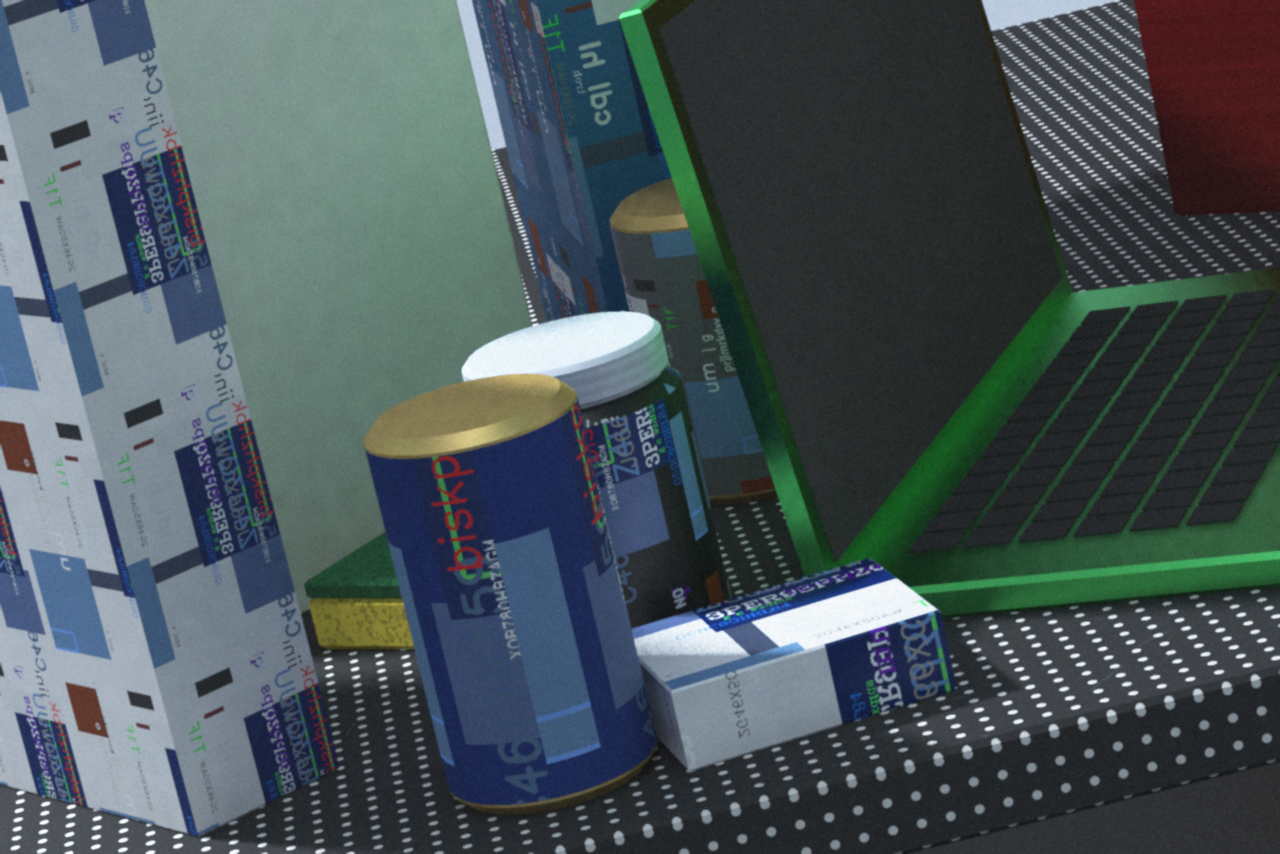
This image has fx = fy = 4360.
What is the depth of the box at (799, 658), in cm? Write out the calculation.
Physical size ≈ 9.4 cm
Endpoints: (649, 703), (941, 616)
Size in the image = sqrt((941 - 649)^2 + (703 - 616)^2) = 305 px
Distance from the camera = focal length * physical size / size in the image = 4360 * 9.4 / 305 = 134.4 cm
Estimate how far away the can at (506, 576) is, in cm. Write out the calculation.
Physical size ≈ 13.4 cm
Endpoints: (461, 382), (561, 807)
Size in the image = sqrt((561 - 461)^2 + (807 - 382)^2) = 437 px
Distance from the camera = focal length * physical size / size in the image = 4360 * 13.4 / 437 = 133.7 cm
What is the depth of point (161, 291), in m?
1.341
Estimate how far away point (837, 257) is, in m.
1.482
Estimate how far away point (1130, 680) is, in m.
1.318
